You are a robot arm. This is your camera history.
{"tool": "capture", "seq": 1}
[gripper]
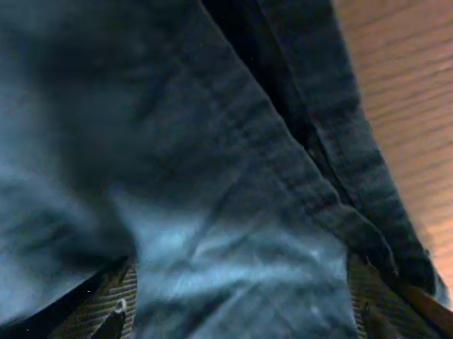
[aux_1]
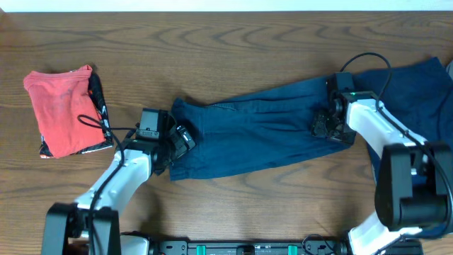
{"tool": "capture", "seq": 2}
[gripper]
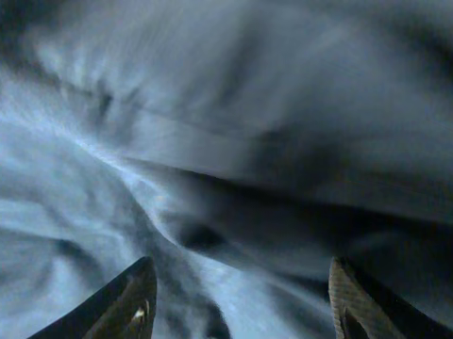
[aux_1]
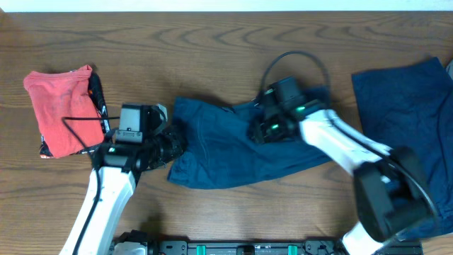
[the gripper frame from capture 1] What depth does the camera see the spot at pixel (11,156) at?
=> Estimated at 3.9 in.
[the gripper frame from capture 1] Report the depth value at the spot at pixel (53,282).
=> That's 4.5 in.
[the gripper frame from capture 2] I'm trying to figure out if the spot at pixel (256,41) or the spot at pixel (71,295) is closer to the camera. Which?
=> The spot at pixel (256,41) is closest.
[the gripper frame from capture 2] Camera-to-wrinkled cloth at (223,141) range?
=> 5.0 in, roughly.
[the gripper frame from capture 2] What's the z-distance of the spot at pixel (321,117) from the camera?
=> The spot at pixel (321,117) sits about 4.2 in away.
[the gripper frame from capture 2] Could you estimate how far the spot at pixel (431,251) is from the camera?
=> It's 3.9 in away.
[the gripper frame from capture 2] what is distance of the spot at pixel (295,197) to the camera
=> Around 4.6 in.
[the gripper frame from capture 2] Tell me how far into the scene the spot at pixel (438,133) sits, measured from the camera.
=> 3.7 in.
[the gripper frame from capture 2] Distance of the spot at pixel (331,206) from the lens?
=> The camera is 4.4 in from the spot at pixel (331,206).
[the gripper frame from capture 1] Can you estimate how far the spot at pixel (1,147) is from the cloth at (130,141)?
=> approx 1.5 in
